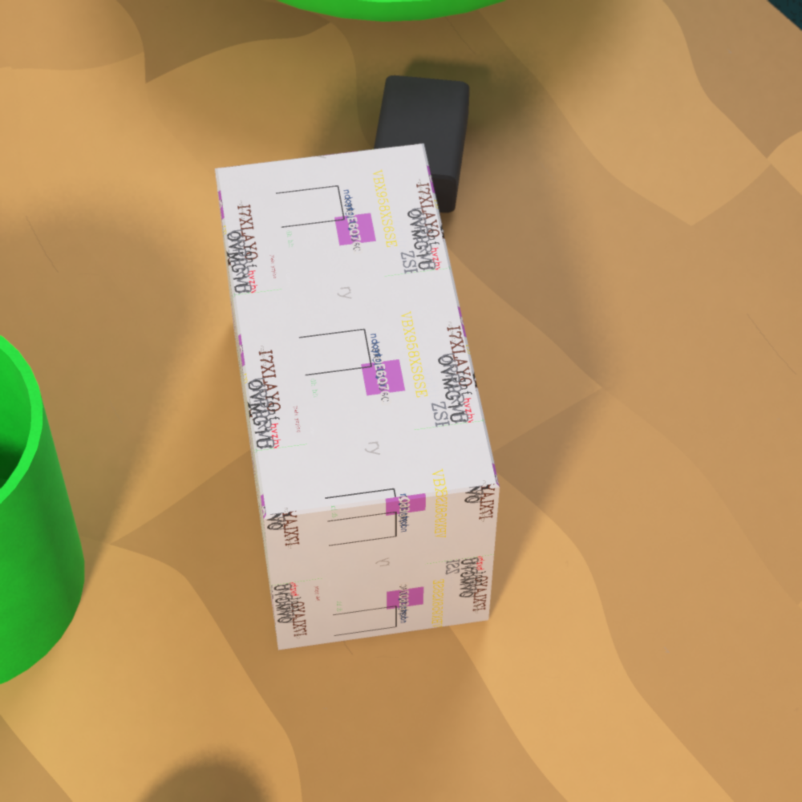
(1) Tell me the distance from the camera to the box at (358,397). I need it in inches. Roughly is fine. Don't use digits.
Solution: twenty-one inches
(2) camera distance: point (249,160) less than point (342,410)? Return a boolean.
Solution: false
(3) Report the depth value at the charger at (430,124). I need it in inches. Roughly is fine. Don't use digits.
Solution: twenty-six inches
(4) What is the depth value of point (246,274) in inches? Roughly is fine. Don't use digits.
Solution: twenty-two inches
